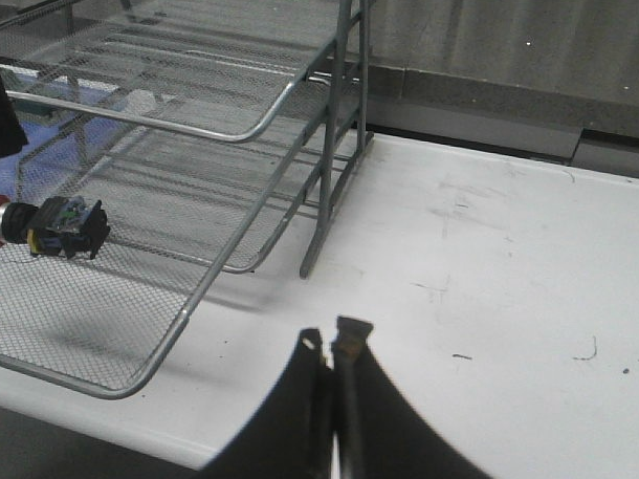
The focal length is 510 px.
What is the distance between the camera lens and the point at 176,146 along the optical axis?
0.638m

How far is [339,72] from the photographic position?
43.8 centimetres

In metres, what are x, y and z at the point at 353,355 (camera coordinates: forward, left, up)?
(0.097, -0.006, -0.022)

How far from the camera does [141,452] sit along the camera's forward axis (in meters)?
0.360

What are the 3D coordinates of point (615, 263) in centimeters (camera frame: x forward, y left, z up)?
(51.6, -29.4, -2.4)

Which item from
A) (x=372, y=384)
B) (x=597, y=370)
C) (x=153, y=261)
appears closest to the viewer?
(x=372, y=384)

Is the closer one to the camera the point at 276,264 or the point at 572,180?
the point at 276,264

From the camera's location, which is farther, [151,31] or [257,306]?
[151,31]

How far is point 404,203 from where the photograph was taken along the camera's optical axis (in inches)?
22.79

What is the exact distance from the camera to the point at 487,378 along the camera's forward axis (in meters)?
0.405

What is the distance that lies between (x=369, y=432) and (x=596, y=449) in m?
0.364

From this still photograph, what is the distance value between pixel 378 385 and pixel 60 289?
1.443 feet

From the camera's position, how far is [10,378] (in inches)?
15.14

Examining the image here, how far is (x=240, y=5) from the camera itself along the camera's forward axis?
0.590m

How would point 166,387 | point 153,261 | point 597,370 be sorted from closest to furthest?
point 166,387, point 597,370, point 153,261

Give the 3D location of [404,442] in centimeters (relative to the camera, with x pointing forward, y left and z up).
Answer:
(7.1, -1.2, -2.7)

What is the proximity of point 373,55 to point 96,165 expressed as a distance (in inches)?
14.24

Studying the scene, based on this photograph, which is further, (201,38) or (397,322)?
(201,38)

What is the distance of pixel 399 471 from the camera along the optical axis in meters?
0.064

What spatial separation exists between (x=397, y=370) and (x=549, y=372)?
12.0 centimetres

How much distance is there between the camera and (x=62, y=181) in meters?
0.536

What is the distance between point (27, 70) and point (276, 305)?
0.933ft

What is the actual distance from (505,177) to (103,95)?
17.96 inches
